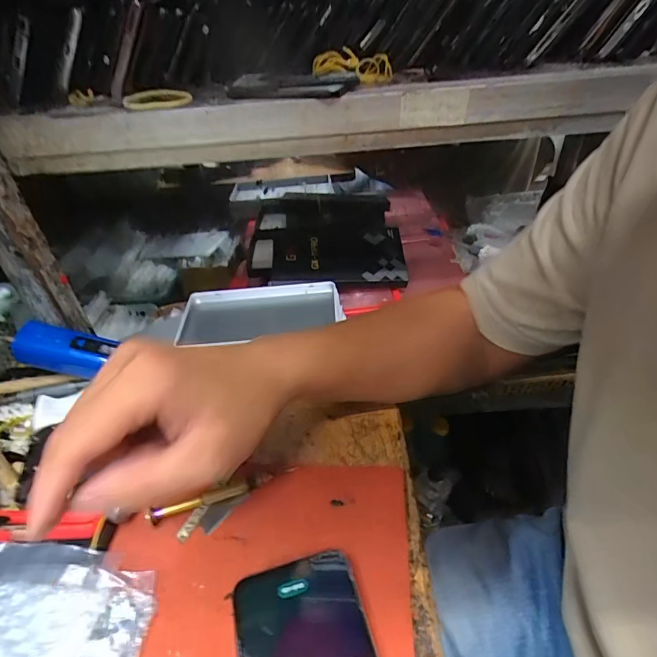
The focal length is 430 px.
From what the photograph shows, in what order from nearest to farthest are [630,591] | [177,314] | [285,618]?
[285,618]
[630,591]
[177,314]

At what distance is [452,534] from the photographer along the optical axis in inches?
18.01

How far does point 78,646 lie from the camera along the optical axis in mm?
234

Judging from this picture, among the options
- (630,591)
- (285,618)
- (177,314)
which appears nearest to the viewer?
(285,618)

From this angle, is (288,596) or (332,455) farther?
(332,455)

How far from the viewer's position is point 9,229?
32.8 cm

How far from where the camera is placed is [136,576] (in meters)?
0.268

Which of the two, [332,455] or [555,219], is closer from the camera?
[555,219]

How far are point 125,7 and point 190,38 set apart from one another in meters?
0.048

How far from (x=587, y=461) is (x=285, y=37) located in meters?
0.385

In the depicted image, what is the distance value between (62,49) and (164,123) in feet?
0.372

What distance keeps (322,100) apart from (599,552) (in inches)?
14.43

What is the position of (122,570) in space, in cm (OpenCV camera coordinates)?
(-13.0, 15.2, 27.1)

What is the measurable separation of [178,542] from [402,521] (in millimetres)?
151

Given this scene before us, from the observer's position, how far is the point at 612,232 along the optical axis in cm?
26.1

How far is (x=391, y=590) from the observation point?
0.261 m

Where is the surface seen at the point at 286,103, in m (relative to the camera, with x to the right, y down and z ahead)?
(-0.030, -0.159, 0.304)

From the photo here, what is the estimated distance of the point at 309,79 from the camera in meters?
0.314

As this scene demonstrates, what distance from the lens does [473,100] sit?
30.6 centimetres

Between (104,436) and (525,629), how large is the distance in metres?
0.373

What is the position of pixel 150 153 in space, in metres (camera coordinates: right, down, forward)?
(-0.135, -0.132, 0.325)

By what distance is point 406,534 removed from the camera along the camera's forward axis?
288 mm

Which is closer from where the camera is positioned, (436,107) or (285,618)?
(285,618)
